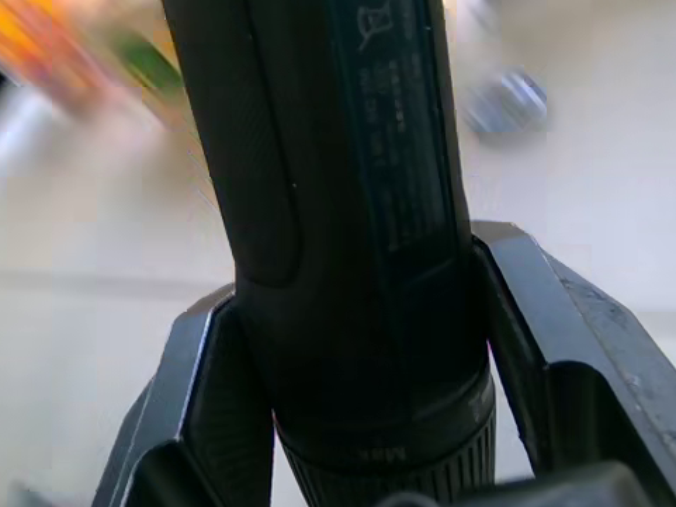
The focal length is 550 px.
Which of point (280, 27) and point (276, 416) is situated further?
point (276, 416)

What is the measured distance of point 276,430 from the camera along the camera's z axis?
0.09 meters

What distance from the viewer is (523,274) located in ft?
0.22

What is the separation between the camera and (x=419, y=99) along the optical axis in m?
0.06

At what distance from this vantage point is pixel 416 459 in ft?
0.25

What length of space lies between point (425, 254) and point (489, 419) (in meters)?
0.03

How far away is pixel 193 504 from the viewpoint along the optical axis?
0.06 m

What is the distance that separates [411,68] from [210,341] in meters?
0.04

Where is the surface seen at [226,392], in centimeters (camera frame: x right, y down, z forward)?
(-1.4, 1.8, 7.1)

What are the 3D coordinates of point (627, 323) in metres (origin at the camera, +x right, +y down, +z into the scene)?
(0.032, 0.008, 0.062)

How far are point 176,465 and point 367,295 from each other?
0.03m

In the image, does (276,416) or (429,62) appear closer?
(429,62)

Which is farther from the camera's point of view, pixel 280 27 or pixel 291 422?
pixel 291 422

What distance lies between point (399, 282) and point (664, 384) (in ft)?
0.10

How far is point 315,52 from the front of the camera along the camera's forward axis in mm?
57

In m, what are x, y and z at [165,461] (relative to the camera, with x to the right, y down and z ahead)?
(-0.019, 0.023, 0.061)

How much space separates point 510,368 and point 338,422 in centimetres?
2.4

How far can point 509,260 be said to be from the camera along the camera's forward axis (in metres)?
0.07

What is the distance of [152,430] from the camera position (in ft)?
0.20

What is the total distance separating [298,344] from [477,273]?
0.03 meters

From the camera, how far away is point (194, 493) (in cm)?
6.3
